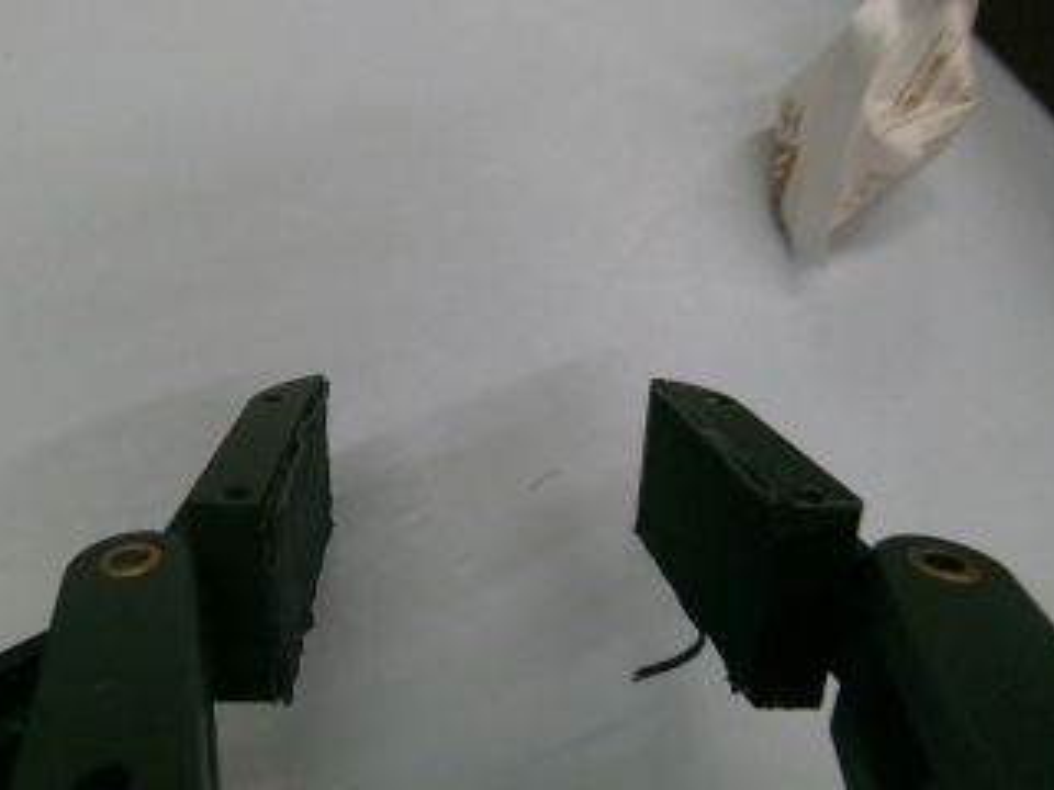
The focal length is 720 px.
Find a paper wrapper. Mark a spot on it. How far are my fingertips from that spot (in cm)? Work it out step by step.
Where the fingertips would meet: at (486, 442), depth ≈ 11.4 cm
Paper wrapper: at (854, 116), depth ≈ 11.9 cm
Forward = object depth − fingertip depth = 11.9 − 11.4 = 0.5 cm
Right of the fingertips ≈ 6.3 cm
Down from the fingertips ≈ -5.4 cm
Distance = √(forward² + right² + down²) = √(0.5² + 6.3² + (-5.4)²) = 8.3 cm
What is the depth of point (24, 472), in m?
0.115
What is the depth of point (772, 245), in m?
0.142
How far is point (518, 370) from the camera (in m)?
0.128
